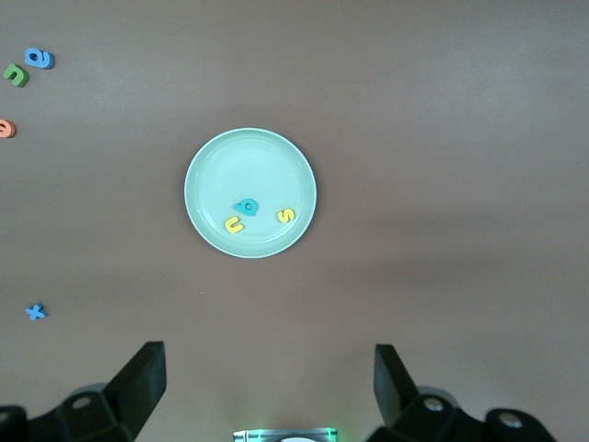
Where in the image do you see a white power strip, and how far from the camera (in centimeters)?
White power strip not visible.
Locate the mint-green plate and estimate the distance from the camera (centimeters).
(x=207, y=160), 53.6 cm
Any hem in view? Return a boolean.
False
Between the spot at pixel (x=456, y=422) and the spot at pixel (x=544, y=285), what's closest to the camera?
spot at pixel (x=456, y=422)
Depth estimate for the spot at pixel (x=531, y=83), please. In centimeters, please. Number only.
53.8
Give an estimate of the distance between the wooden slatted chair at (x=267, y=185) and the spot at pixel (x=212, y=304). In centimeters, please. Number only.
No wooden slatted chair visible.
